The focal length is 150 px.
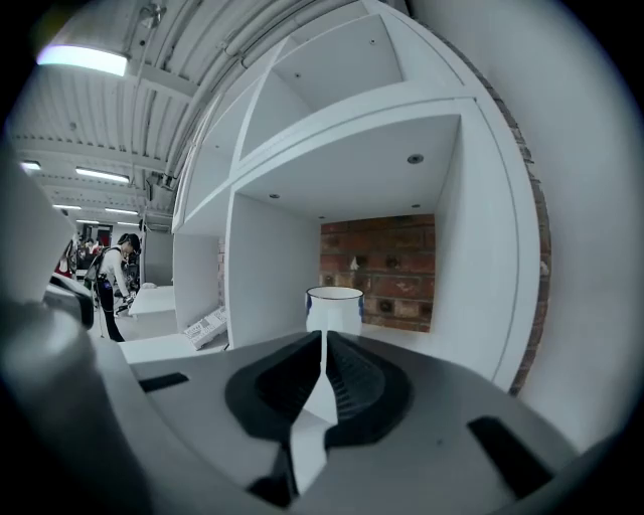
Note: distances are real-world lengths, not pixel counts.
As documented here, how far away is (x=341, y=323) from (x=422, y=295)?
0.27m

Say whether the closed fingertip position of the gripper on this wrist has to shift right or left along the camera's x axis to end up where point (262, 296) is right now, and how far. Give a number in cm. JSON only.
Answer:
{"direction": "left", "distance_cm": 9.5}

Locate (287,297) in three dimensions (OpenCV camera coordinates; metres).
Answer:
(-0.072, 0.079, 0.287)

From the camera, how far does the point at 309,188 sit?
0.19 meters

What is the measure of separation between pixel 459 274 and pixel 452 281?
0.03 m

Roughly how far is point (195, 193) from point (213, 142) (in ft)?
0.70

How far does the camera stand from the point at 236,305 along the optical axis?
0.20 metres

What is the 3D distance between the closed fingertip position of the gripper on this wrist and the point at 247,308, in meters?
0.15

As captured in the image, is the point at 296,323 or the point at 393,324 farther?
the point at 393,324

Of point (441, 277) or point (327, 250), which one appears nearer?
point (441, 277)

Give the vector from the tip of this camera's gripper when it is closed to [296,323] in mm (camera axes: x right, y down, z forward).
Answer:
(-52, 90, 200)

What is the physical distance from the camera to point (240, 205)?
0.658 ft

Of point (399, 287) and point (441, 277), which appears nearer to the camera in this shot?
point (441, 277)

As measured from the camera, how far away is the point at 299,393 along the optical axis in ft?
0.23

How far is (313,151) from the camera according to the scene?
118mm

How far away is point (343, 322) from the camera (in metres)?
0.17

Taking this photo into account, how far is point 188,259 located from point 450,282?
97.1cm

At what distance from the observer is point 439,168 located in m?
0.12

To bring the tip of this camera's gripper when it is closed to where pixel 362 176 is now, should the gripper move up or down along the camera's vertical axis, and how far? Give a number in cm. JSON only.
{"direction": "up", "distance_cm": 14.3}

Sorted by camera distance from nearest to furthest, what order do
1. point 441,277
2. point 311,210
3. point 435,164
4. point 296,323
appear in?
point 435,164 < point 441,277 < point 311,210 < point 296,323

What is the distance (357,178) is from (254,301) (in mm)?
227

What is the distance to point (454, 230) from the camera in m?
0.13

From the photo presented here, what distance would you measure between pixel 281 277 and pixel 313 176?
0.18m

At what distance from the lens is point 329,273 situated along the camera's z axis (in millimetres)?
463

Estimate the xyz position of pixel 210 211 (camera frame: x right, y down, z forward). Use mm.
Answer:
(-283, -113, 321)

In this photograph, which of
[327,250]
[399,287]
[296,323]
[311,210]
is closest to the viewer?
[311,210]

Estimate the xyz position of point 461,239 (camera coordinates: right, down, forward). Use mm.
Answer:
(125, -15, 111)
